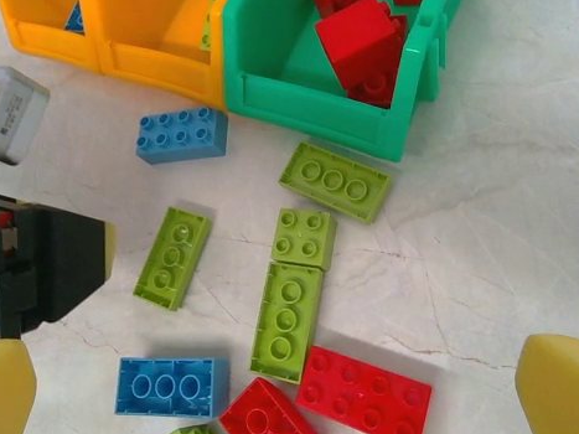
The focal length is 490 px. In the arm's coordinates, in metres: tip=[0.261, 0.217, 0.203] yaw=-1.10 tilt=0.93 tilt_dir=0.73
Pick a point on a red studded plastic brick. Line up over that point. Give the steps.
Red studded plastic brick: at (368, 399)
Spot straight below the gripper: (386, 383)
Gap right in the picture ~ -0.009 m
Gap up in the picture ~ -0.008 m
Picture right, in the arm's axes = (cos(yaw), sin(yaw)) = (cos(-1.10), sin(-1.10)) = (0.454, -0.891)
Picture up, in the arm's axes = (-sin(yaw), cos(yaw)) = (0.891, 0.454)
Move = gap right * picture right + gap up * picture up = -0.009 * (0.454, -0.891) + (-0.008) * (0.891, 0.454) = (-0.011, 0.004) m
Goal = tip + move = (0.261, 0.217) + (-0.011, 0.004) = (0.250, 0.221) m
Length of the move = sqrt((-0.011)**2 + 0.004**2) = 0.012 m
Lined up already (within 0.02 m)? 0.012 < 0.02, so yes
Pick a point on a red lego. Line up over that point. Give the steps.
Red lego: at (264, 424)
Spot straight below the gripper: (386, 383)
Gap right in the picture ~ -0.065 m
Gap up in the picture ~ -0.020 m
Picture right, in the arm's axes = (cos(yaw), sin(yaw)) = (cos(-1.10), sin(-1.10)) = (0.454, -0.891)
Picture up, in the arm's axes = (-sin(yaw), cos(yaw)) = (0.891, 0.454)
Move = gap right * picture right + gap up * picture up = -0.065 * (0.454, -0.891) + (-0.020) * (0.891, 0.454) = (-0.047, 0.049) m
Goal = tip + move = (0.261, 0.217) + (-0.047, 0.049) = (0.214, 0.266) m
Length of the move = sqrt((-0.047)**2 + 0.049**2) = 0.068 m
Lined up already (within 0.02 m)? 0.068 >= 0.02, so no
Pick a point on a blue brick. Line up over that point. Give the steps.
Blue brick: at (154, 387)
Spot straight below the gripper: (386, 383)
Gap right in the picture ~ -0.134 m
Gap up in the picture ~ 0.000 m
Picture right, in the arm's axes = (cos(yaw), sin(yaw)) = (cos(-1.10), sin(-1.10)) = (0.454, -0.891)
Picture up, in the arm's axes = (-sin(yaw), cos(yaw)) = (0.891, 0.454)
Move = gap right * picture right + gap up * picture up = -0.134 * (0.454, -0.891) + 0.000 * (0.891, 0.454) = (-0.061, 0.119) m
Goal = tip + move = (0.261, 0.217) + (-0.061, 0.119) = (0.200, 0.336) m
Length of the move = sqrt((-0.061)**2 + 0.119**2) = 0.134 m
Lined up already (within 0.02 m)? 0.134 >= 0.02, so no
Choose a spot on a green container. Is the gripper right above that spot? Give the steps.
Green container: at (305, 102)
Spot straight below the gripper: (386, 383)
Gap right in the picture ~ -0.028 m
Gap up in the picture ~ 0.154 m
Picture right, in the arm's axes = (cos(yaw), sin(yaw)) = (cos(-1.10), sin(-1.10)) = (0.454, -0.891)
Picture up, in the arm's axes = (-sin(yaw), cos(yaw)) = (0.891, 0.454)
Move = gap right * picture right + gap up * picture up = -0.028 * (0.454, -0.891) + 0.154 * (0.891, 0.454) = (0.125, 0.095) m
Goal = tip + move = (0.261, 0.217) + (0.125, 0.095) = (0.386, 0.312) m
Length of the move = sqrt(0.125**2 + 0.095**2) = 0.157 m
Lined up (within 0.02 m)? 0.157 >= 0.02, so no
